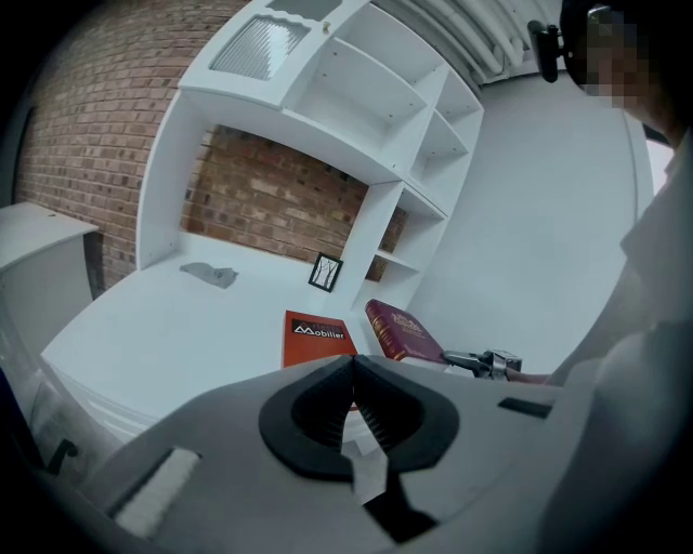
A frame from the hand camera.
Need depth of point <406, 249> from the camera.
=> 768 mm
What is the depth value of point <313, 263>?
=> 794 mm
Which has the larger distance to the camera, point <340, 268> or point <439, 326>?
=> point <439, 326>
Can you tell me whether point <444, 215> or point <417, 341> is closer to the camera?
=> point <417, 341>
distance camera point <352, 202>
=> 744 mm
